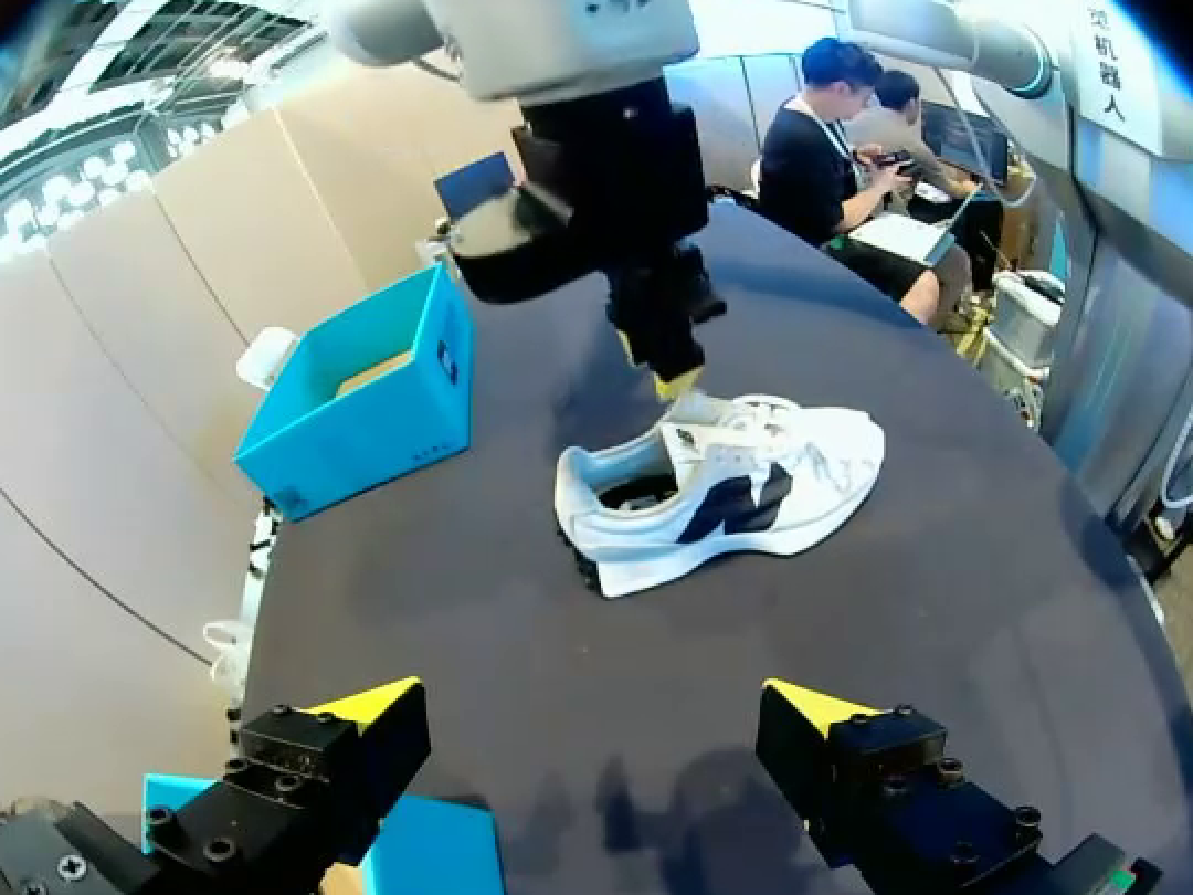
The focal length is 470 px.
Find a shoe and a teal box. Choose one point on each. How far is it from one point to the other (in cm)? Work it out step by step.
Shoe: at (765, 476), depth ≈ 32.6 cm
Teal box: at (314, 449), depth ≈ 49.9 cm
Offset in the image plane ≈ 47.3 cm
Depth offset = 49.9 - 32.6 = 17.3 cm
Total distance = √(offset in the image plane² + depth offset²) = √(47.3² + 17.3²) = 50.4 cm
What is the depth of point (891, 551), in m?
0.34
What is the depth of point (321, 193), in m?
1.87
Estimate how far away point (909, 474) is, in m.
0.37
